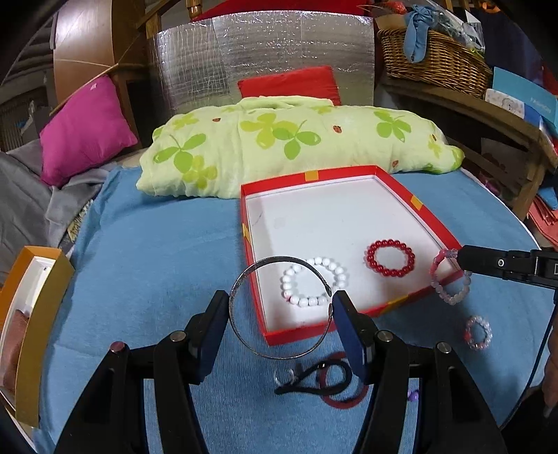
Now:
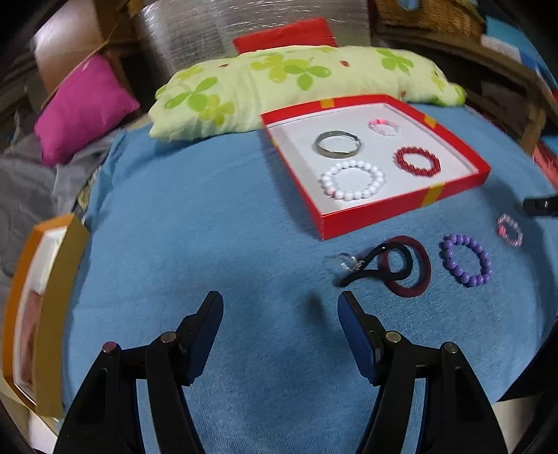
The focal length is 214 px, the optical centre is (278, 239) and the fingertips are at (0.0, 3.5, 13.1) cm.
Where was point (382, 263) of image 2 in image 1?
[320, 377]
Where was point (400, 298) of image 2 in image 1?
[331, 408]
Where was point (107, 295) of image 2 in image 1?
[85, 343]
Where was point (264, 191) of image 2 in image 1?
[228, 281]
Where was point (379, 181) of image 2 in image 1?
[340, 286]
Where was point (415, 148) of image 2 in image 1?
[391, 241]
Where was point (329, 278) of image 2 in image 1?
[267, 383]
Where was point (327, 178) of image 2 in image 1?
[288, 279]
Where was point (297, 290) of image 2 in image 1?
[239, 388]
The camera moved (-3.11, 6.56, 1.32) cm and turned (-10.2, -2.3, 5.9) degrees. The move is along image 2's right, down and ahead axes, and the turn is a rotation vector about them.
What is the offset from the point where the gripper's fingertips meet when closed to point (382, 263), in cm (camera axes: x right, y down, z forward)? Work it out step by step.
In image 1: (320, 377)
Lens distortion: too large to triangulate
Estimated depth ~ 16.0 cm
Right of the camera ~ 8.5 cm
Down from the camera ~ 1.9 cm
Offset = (right, down, depth) - fingertips = (8.5, 1.9, 16.0) - (0.0, 3.5, 13.1) = (8.5, -1.6, 2.9) cm
Would closing now pinch that exact spot? no
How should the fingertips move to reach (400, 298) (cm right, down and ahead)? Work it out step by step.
In image 1: (331, 408)
Lens distortion: noticeable, but triangulation still works here
With the camera's turn undone = (331, 408) rotated by (10.2, 2.3, -5.9) degrees = (348, 349)
Shift in x = 348 - 400 = -52 px
Pixels from centre = 348 - 278 = 70 px
Depth = (focal length * move right - pixels from centre * move ahead) / shift = (214 * (-3.11) - 70 * 1.32) / (-52) = (-665.54 - 92.4) / (-52) = -757.94 / (-52) = 14.6 cm
Right of the camera ~ 9.6 cm
Down from the camera ~ 4.7 cm
Offset = (right, down, depth) - fingertips = (9.6, 4.7, 14.6) - (0.0, 3.5, 13.1) = (9.6, 1.2, 1.5) cm
Would closing now pinch that exact spot? no
